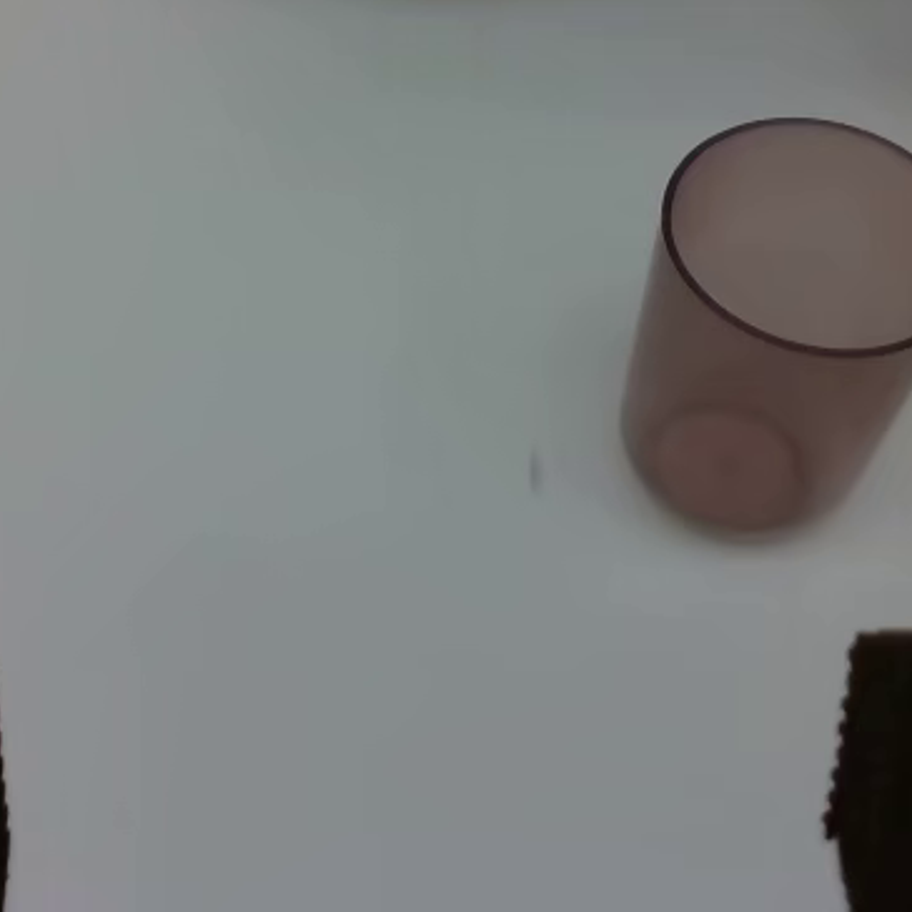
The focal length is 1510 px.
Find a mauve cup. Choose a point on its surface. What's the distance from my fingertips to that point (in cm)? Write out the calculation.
Where the fingertips would meet: at (418, 692), depth ≈ 12.4 cm
Mauve cup: at (810, 279), depth ≈ 37.7 cm
Ahead = object depth − fingertip depth = 37.7 − 12.4 = 25.3 cm
Right of the fingertips ≈ 10.4 cm
Down from the fingertips ≈ -4.1 cm
Distance = √(ahead² + right² + down²) = √(25.3² + 10.4² + (-4.1)²) = 27.7 cm
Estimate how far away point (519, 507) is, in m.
0.409
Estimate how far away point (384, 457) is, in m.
0.418
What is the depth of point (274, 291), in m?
0.451
